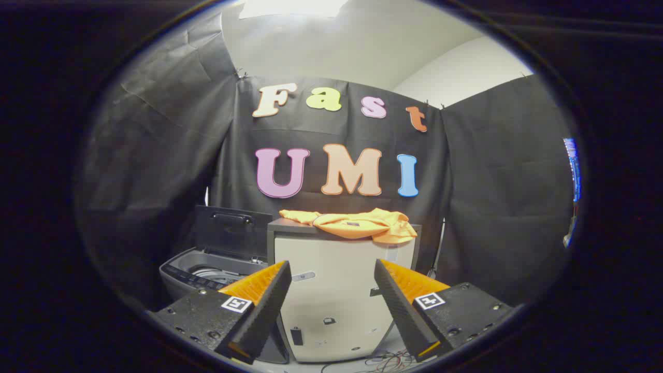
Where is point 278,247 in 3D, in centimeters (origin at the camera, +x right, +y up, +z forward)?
(-11.9, -13.0, 32.3)

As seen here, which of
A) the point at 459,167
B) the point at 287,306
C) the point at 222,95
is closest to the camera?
the point at 287,306

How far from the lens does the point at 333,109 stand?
916 millimetres

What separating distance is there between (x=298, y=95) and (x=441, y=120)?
43.02 inches

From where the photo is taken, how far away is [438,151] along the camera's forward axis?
39.00 inches

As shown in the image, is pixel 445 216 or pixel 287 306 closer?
pixel 287 306

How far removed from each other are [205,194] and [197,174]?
0.185 meters

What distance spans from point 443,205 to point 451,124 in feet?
2.410

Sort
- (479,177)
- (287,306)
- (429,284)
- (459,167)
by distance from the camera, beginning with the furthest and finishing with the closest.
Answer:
(459,167)
(479,177)
(287,306)
(429,284)

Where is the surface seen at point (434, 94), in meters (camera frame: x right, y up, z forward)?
(0.998, 1.149, 1.214)

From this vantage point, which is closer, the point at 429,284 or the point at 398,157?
the point at 429,284

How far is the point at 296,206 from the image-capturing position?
852 millimetres

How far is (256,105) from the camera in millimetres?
823

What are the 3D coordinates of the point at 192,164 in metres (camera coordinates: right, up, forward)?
(-0.622, 0.144, 0.527)

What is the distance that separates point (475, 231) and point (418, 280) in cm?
106.3

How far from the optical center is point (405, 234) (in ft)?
1.203

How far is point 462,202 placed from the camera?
0.905m

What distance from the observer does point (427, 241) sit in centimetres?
97.5

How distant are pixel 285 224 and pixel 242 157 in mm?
693

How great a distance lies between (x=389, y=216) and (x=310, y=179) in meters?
0.544

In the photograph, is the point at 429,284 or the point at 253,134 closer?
the point at 429,284

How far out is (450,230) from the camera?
96.1cm

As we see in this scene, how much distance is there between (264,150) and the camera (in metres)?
0.835
